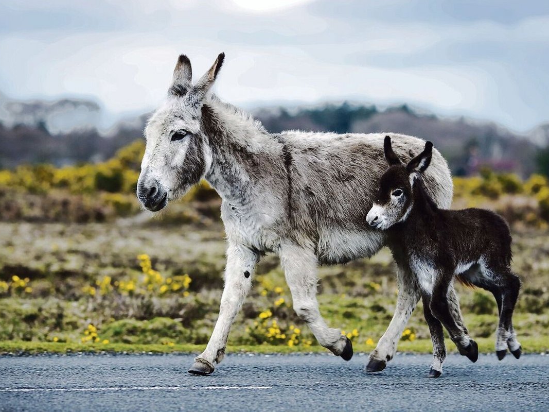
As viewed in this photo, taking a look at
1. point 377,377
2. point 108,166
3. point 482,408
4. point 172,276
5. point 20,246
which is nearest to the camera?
point 482,408

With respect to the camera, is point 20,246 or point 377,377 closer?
point 377,377

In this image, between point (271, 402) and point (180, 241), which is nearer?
point (271, 402)

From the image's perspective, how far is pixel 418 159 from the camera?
8200mm

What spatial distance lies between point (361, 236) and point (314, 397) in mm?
2220

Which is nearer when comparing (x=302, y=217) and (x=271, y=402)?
(x=271, y=402)

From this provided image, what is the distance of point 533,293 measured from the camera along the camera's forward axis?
15396mm

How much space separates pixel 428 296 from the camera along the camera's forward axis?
7.90 metres

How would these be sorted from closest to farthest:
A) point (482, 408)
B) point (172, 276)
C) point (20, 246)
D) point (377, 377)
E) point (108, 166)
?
point (482, 408) → point (377, 377) → point (172, 276) → point (20, 246) → point (108, 166)

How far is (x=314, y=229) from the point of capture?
8.19 meters

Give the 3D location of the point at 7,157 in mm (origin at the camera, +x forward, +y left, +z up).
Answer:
(64216, 21739, 3959)

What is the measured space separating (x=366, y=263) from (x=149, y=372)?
40.8 ft

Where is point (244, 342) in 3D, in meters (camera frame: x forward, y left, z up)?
(11.51, 0.44, -1.99)

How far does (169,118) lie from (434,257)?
9.80ft

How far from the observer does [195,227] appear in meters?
27.7

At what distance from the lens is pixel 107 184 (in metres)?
34.5

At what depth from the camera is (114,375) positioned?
7.69 meters

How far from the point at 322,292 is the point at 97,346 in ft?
22.9

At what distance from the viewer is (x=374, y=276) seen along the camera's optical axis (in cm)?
1789

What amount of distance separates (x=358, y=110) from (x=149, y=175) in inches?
2500

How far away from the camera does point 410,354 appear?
10.2 metres

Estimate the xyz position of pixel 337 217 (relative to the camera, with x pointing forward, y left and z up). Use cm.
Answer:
(832, -66, -12)

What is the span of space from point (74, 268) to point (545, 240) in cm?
1471
